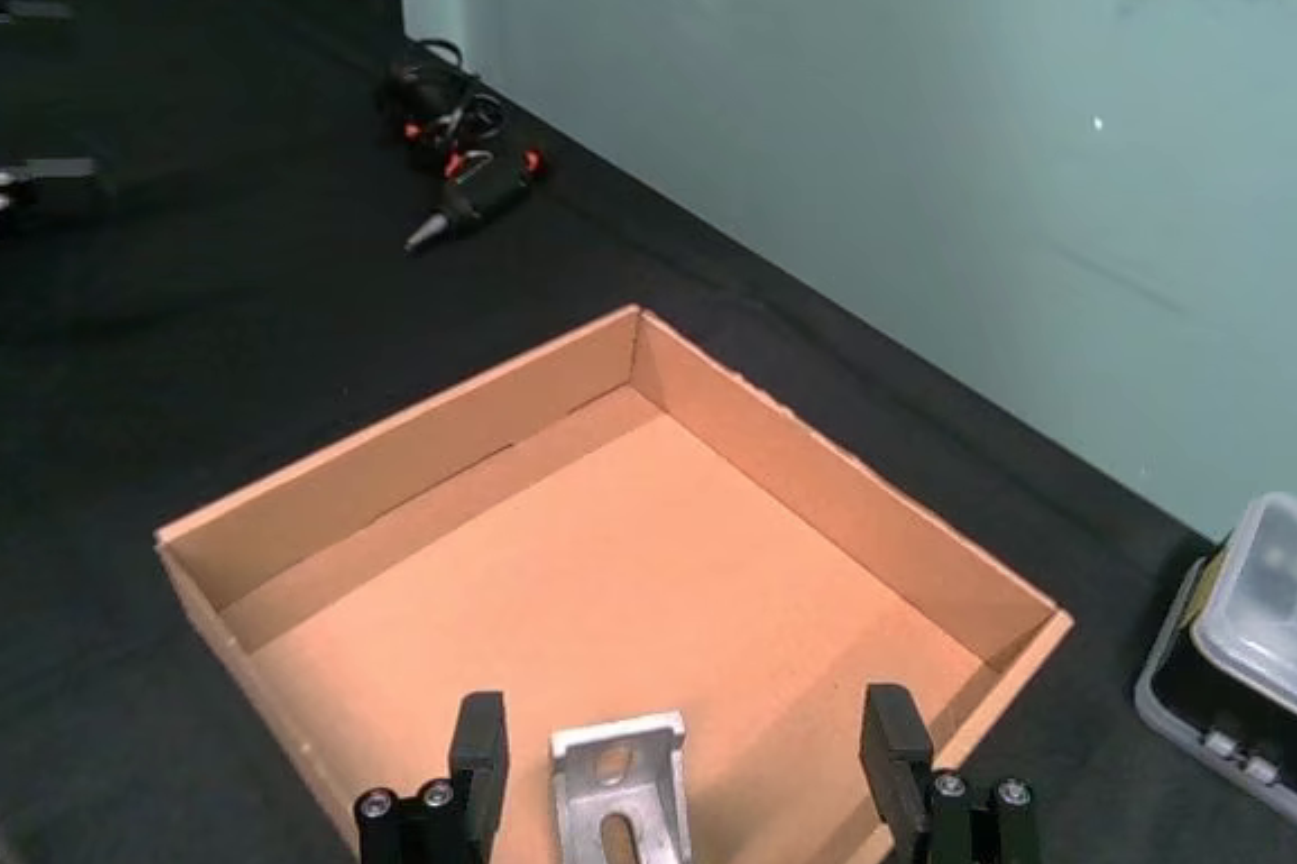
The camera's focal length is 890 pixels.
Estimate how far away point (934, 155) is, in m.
0.678
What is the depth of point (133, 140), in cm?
49.7
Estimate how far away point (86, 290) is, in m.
0.396
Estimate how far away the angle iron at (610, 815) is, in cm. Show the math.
Real span ≈ 3.5 cm
Opposite edges: (556, 821), (685, 807)
Apparent span = √((685 - 556)² + (821 - 807)²) = 130 px
Depth = focal length × real span / apparent span = 890 × 3.5 / 130 = 24.0 cm
